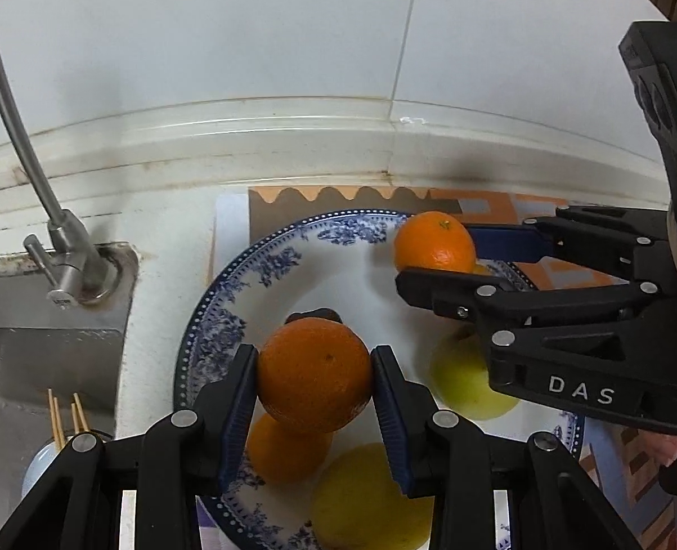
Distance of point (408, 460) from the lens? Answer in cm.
7.0
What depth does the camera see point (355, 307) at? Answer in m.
0.189
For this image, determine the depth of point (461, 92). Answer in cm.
23.4
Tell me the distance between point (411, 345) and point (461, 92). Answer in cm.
19.7
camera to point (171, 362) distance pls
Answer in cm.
16.1
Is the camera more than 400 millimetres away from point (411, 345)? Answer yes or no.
no
